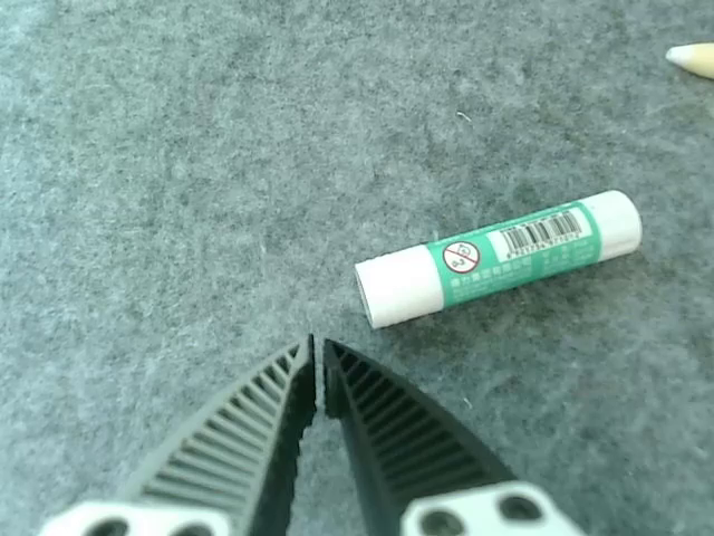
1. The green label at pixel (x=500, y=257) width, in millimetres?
18 millimetres
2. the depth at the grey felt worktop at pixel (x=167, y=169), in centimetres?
16.7 centimetres
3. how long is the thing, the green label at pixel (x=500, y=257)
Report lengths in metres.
0.046 metres
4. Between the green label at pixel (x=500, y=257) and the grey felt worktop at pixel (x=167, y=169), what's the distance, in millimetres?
110 millimetres
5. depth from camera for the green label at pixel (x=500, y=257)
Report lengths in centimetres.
13.9 centimetres
